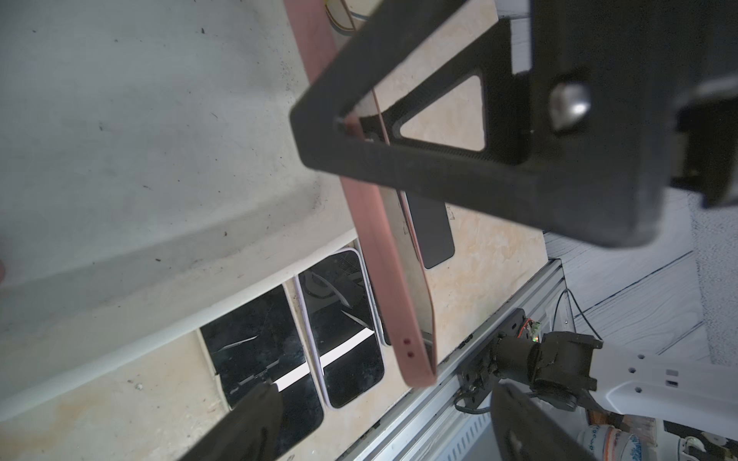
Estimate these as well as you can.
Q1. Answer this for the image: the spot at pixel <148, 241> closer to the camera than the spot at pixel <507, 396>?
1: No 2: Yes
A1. 1

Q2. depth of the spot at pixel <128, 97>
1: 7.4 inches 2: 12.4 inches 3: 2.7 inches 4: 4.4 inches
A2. 1

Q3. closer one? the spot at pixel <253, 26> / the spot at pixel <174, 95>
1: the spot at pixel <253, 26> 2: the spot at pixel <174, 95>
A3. 2

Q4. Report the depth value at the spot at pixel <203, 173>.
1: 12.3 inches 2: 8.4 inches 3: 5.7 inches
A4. 2

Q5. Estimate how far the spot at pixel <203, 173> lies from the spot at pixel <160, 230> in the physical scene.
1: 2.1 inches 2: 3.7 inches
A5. 1

